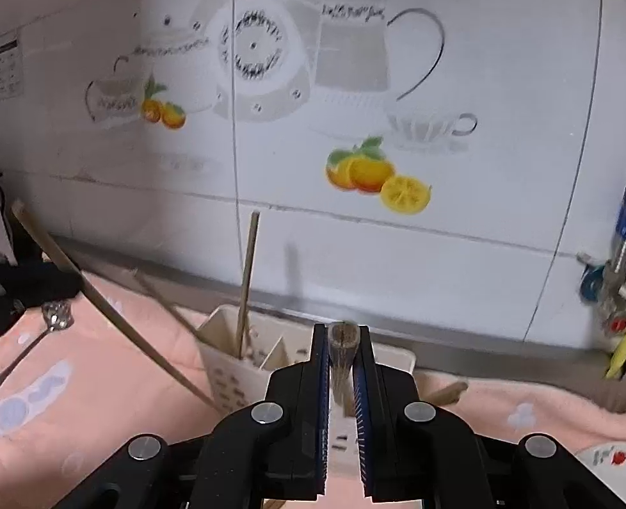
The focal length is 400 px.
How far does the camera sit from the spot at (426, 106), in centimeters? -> roughly 30.6 cm
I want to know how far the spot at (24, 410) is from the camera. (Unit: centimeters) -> roughly 39.3 cm
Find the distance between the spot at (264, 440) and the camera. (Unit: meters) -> roughly 0.070 m
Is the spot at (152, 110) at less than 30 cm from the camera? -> nope
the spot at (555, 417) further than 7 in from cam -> yep
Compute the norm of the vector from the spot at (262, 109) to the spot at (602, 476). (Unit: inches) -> roughly 21.4 in
